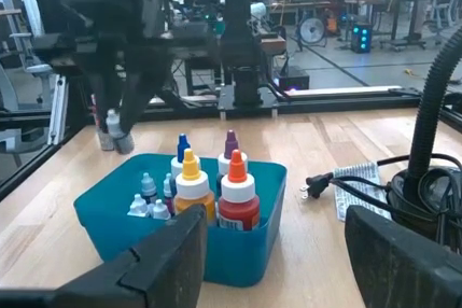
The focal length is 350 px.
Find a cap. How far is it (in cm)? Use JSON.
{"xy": [193, 179], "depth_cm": 28.4}
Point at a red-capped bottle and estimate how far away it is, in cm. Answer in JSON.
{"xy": [238, 203], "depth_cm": 27.1}
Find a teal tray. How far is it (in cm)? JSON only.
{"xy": [238, 249], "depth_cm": 27.7}
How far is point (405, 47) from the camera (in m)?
4.128
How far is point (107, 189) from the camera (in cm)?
35.8
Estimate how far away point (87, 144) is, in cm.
64.2
